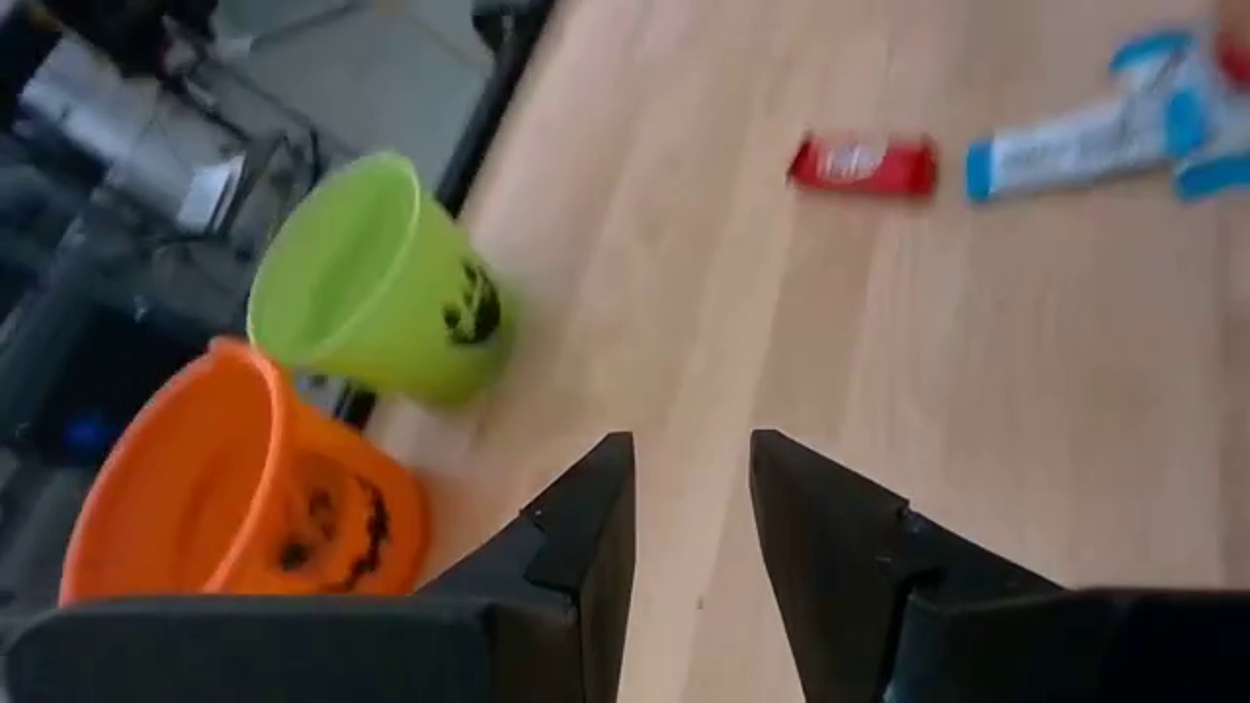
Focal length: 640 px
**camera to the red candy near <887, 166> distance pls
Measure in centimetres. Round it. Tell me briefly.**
The camera sees the red candy near <887, 166> at a depth of 35 centimetres.

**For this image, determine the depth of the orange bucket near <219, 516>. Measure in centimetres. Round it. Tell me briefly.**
From the viewpoint of this photo, the orange bucket near <219, 516> is 39 centimetres away.

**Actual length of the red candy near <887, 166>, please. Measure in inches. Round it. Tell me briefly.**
In real life, the red candy near <887, 166> is about 3 inches long.

